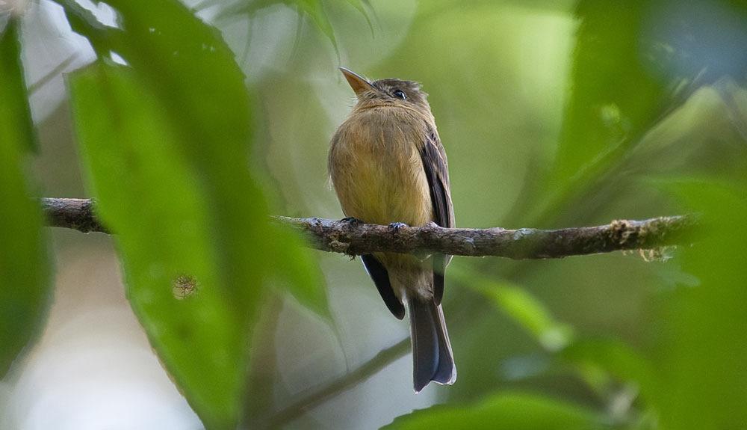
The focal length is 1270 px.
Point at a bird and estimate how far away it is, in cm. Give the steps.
Pixel: (400, 197)
Endpoints: (375, 81), (435, 381)
Apparent size = sqrt((435 - 375)^2 + (381 - 81)^2) = 306 px
Physical size: about 13.2 cm
Depth = focal length * physical size / apparent size = 1270 * 13.2 / 306 = 54.8 cm
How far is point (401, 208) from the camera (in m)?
0.53
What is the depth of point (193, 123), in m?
0.26
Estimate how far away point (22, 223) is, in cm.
26.0
